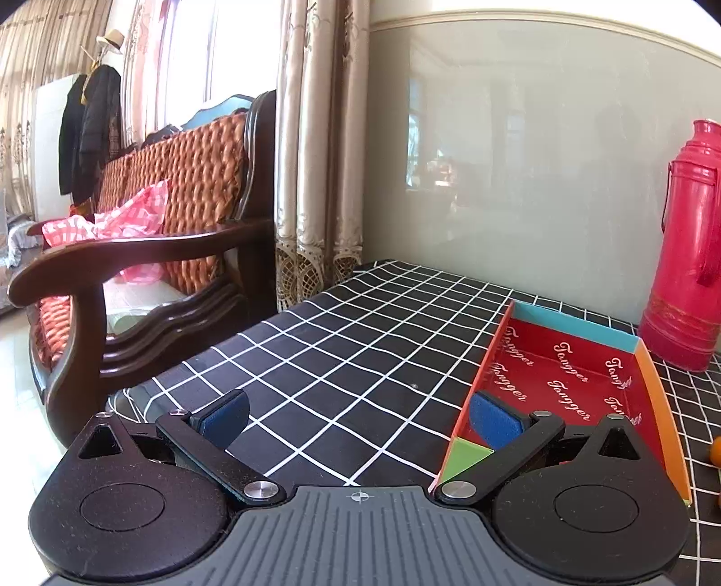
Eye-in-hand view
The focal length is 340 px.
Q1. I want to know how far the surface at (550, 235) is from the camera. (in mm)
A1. Approx. 500 millimeters.

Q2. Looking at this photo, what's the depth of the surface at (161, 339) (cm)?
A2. Approx. 57.5 centimeters.

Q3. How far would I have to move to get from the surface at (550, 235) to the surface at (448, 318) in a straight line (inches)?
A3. Approx. 10.5 inches.

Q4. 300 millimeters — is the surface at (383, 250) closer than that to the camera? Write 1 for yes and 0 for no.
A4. 0

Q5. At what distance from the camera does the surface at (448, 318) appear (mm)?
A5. Approx. 425 millimeters.

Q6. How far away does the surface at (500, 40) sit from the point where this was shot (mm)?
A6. Approx. 420 millimeters.

